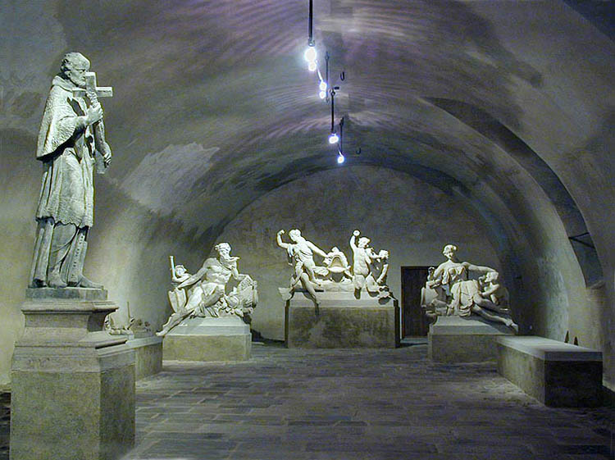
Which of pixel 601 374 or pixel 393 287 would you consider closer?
pixel 601 374

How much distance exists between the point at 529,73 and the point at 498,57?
0.43 m

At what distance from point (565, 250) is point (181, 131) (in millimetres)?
7852

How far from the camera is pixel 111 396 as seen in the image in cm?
546

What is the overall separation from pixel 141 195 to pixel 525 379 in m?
8.31

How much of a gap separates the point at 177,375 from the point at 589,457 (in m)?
7.02

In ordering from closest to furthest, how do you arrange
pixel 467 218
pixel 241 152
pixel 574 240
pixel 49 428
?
pixel 49 428, pixel 574 240, pixel 241 152, pixel 467 218

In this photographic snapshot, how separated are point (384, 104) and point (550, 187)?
358cm

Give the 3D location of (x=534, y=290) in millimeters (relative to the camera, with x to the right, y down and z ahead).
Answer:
(5630, 1507, 17422)

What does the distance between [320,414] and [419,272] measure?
14.2 m

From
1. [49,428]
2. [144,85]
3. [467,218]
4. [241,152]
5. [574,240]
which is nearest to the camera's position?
[49,428]

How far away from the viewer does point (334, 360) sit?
1388cm

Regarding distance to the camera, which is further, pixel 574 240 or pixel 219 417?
pixel 574 240

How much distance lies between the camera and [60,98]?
19.0ft

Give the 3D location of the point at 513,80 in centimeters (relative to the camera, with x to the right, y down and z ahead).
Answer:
(271, -196, 923)

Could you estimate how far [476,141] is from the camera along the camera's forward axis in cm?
1423

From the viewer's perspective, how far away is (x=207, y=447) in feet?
20.4

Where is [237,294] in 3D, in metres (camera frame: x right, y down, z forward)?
(-1.43, 1.32, 14.34)

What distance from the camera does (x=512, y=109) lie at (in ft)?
34.0

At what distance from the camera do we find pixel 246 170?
1777 cm

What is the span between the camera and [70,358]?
5.30 m

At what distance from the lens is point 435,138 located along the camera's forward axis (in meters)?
15.6
